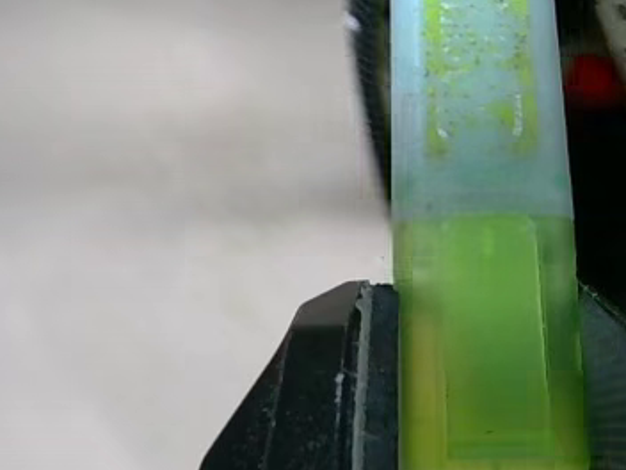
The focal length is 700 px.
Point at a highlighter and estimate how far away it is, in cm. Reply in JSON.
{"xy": [475, 157], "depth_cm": 9.3}
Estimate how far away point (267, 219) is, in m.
0.21
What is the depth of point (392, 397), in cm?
7.5
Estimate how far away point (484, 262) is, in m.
0.09
